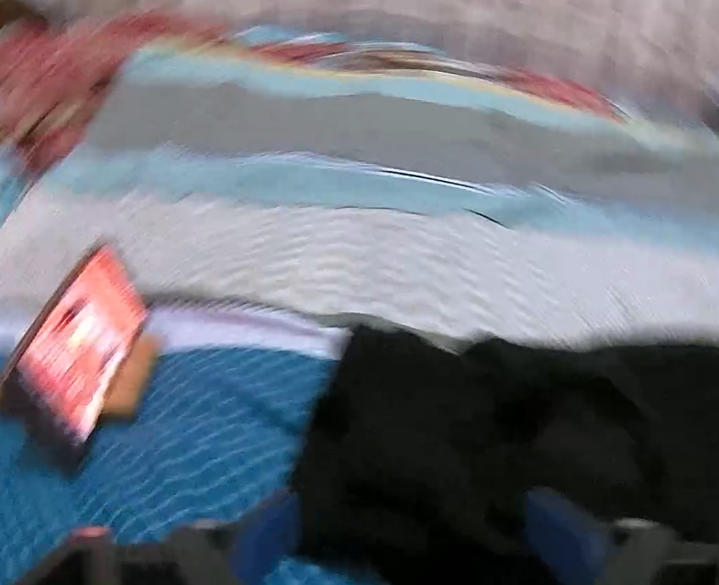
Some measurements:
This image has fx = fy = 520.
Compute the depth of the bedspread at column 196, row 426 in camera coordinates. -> 31.4 cm
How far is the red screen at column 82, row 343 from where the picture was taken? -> 33.3 cm
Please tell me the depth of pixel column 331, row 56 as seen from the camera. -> 116.0 cm
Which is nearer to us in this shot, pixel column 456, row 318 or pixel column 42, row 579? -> Pixel column 42, row 579
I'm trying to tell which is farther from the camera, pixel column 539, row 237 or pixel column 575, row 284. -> Pixel column 539, row 237
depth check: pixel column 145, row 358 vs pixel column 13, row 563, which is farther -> Pixel column 145, row 358
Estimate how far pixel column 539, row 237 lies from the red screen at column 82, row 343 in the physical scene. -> 54.3 cm
